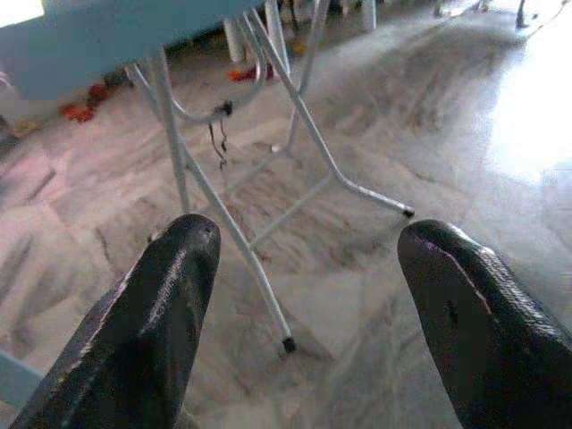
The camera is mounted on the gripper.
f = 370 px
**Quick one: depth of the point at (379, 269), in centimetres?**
Approx. 92.8cm.

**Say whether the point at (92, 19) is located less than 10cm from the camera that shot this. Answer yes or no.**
No.

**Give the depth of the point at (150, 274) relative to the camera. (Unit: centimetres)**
Approx. 6.8cm.

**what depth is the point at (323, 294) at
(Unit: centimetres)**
Approx. 91.0cm.

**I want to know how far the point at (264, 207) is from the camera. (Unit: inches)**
Approx. 46.0in.

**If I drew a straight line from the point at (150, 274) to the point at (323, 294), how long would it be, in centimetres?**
Approx. 87.1cm.

